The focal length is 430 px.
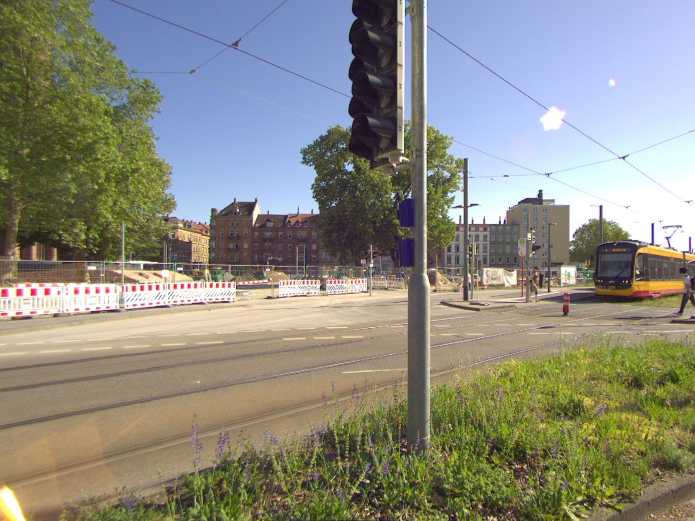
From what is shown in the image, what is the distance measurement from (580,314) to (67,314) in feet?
58.4

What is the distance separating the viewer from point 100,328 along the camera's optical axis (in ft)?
37.6

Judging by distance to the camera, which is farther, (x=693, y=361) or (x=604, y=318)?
(x=604, y=318)

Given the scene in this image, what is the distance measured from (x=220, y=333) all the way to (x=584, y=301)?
18237 millimetres

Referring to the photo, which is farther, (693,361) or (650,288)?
(650,288)

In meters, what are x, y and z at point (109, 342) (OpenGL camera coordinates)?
(-4.87, -1.61, -8.85)

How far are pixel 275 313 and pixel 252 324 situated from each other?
3368 mm

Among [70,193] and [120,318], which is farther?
[70,193]

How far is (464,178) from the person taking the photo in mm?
22434

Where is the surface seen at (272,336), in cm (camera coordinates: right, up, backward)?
(-165, -161, -945)

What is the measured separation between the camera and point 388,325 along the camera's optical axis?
11.5 metres

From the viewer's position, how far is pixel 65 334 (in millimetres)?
10242

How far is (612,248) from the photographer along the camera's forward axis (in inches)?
983

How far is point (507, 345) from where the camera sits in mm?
8591

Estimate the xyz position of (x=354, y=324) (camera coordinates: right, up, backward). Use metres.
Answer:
(0.20, -1.67, -11.61)

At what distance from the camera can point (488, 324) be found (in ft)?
39.0

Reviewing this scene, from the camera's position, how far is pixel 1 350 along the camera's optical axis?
316 inches

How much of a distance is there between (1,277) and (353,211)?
106 ft

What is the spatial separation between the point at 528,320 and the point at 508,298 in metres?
9.48

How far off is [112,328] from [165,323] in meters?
1.47

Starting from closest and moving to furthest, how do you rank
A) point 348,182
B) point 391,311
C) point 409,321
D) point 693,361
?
point 693,361, point 409,321, point 391,311, point 348,182

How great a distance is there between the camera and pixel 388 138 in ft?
9.09

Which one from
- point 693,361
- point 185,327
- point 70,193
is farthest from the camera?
point 70,193
